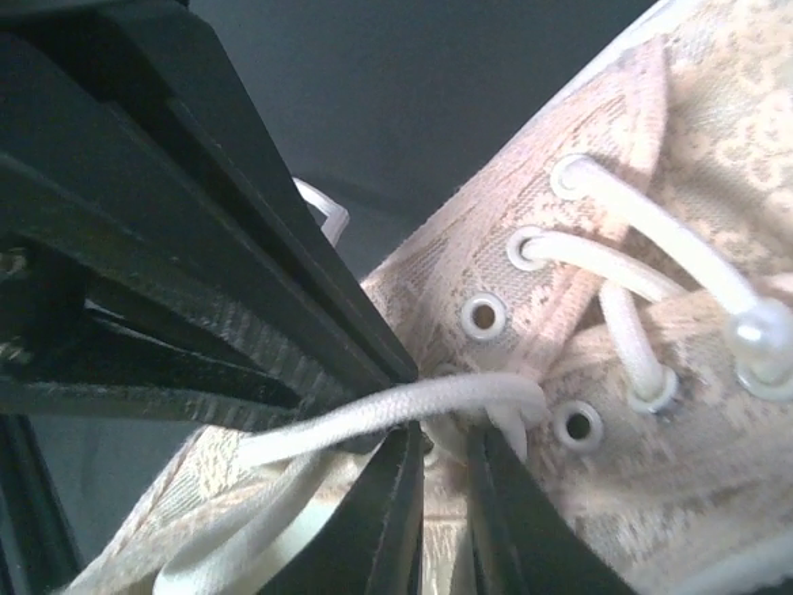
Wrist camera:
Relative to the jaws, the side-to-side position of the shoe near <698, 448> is 4 cm to the right.
